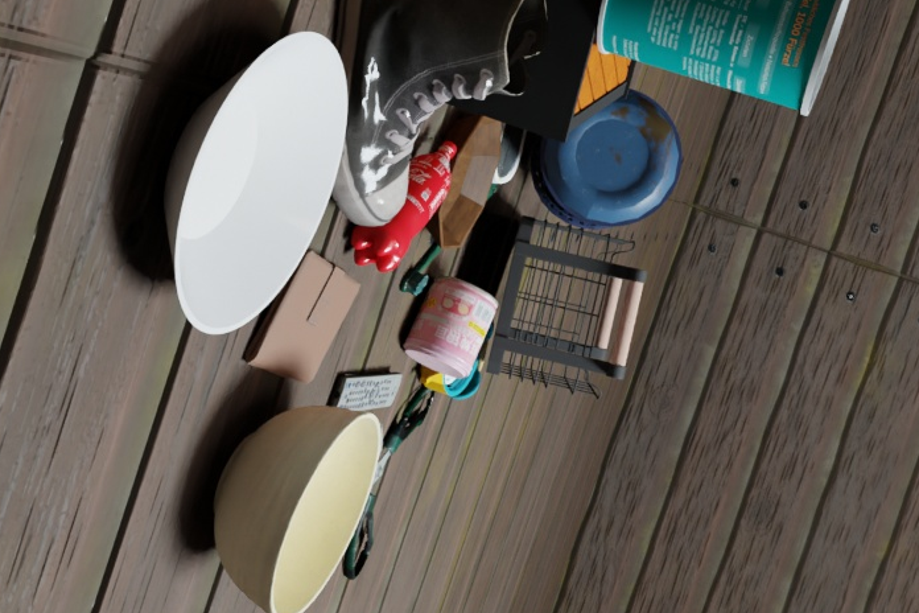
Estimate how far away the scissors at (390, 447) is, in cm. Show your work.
Edges: (428, 373), (343, 575)
Physical span across the view ≈ 21.5 cm
Apparent span = √((428 − 343)² + (575 − 373)²) = 219 px
Focal length ≈ 1210 px
Depth = focal length × physical span ÷ apparent span = 1210 × 21.5 ÷ 219 = 118.8 cm
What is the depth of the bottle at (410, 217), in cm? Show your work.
Edges: (451, 140), (360, 265)
Physical span across the view ≈ 12.0 cm
Apparent span = √((451 − 360)² + (265 − 140)²) = 155 px
Depth = focal length × physical span ÷ apparent span = 1210 × 12.0 ÷ 155 = 93.7 cm
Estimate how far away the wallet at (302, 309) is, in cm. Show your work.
Edges: (332, 263), (274, 374)
Physical span across the view ≈ 8.9 cm
Apparent span = √((332 − 274)² + (374 − 263)²) = 125 px
Depth = focal length × physical span ÷ apparent span = 1210 × 8.9 ÷ 125 = 86.2 cm
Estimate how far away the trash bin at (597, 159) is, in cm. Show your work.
Edges: (544, 204), (677, 129)
Physical span across the view ≈ 15.1 cm
Apparent span = √((677 − 544)² + (204 − 129)²) = 153 px
Depth = focal length × physical span ÷ apparent span = 1210 × 15.1 ÷ 153 = 119.4 cm
